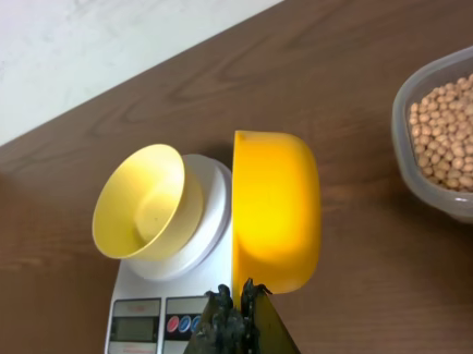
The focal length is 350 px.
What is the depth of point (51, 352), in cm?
42.8
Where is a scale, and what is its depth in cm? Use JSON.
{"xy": [159, 300], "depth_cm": 34.7}
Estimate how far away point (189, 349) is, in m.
0.070
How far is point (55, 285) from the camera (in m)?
0.489
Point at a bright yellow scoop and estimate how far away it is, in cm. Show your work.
Pixel: (276, 173)
Edges: (276, 133), (276, 292)
Size in pixels = 292 - 133 = 159 px
True size: about 5.4 cm
Depth = focal length * true size / size in pixels = 350 * 5.4 / 159 = 11.9 cm
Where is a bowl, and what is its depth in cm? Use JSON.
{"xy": [147, 214], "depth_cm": 38.3}
